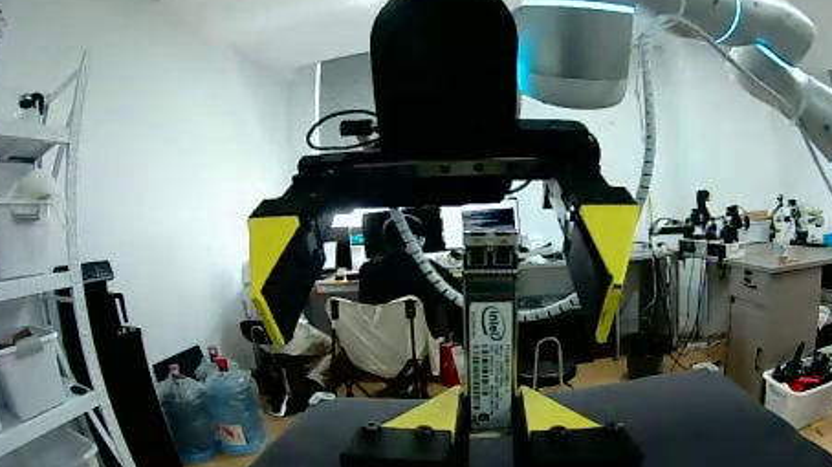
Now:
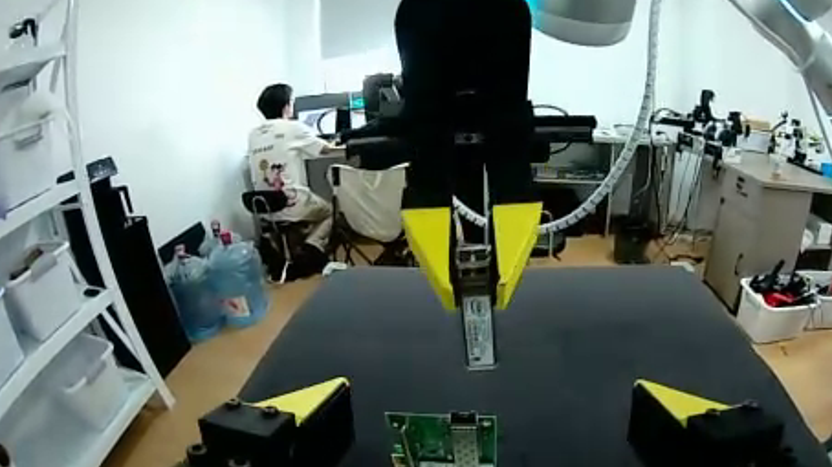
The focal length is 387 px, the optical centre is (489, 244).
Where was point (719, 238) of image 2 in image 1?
[734, 339]
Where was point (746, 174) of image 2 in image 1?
[753, 266]
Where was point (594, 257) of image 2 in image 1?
[608, 378]
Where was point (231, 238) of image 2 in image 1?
[228, 365]
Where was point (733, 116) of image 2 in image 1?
[731, 210]
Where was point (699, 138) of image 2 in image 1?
[700, 241]
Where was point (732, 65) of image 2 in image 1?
[722, 161]
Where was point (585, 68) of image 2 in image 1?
hidden
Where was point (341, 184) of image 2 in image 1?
[340, 317]
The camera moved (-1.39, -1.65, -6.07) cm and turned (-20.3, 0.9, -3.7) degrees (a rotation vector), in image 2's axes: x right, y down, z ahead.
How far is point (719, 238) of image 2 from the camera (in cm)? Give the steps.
Match in image 1: (734, 339)
Lens distortion: too large to triangulate
Depth by eye ~ 191.8 cm
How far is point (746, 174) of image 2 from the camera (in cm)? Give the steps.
Match in image 1: (753, 266)
Lens distortion: too large to triangulate
Depth by eye ~ 161.3 cm
